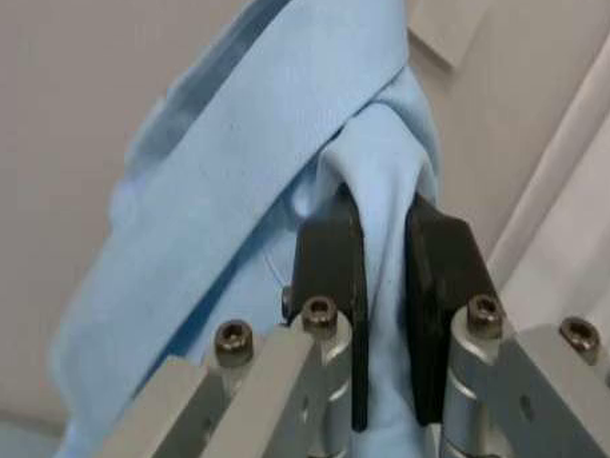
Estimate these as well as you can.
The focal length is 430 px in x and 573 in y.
### What's the distance to the spot at (72, 76) from the camera position? Reply in plain English.
The camera is 45.5 cm from the spot at (72, 76).

### the depth at the spot at (59, 309)? Reply in plain English.
52.4 cm or so.

### Which of the spot at (87, 94) and the spot at (578, 274) is the camera farther from? Reply in plain English.
The farther one is the spot at (578, 274).

### Taking depth into account, what's the distance between the spot at (3, 155) and the spot at (36, 182)? Reply in plain English.
approx 3.4 cm

### Range to the spot at (36, 182)? Reply in plain English.
Approximately 47.2 cm.

### For this image, determine the depth of the spot at (3, 155). Reply in plain English.
About 45.5 cm.

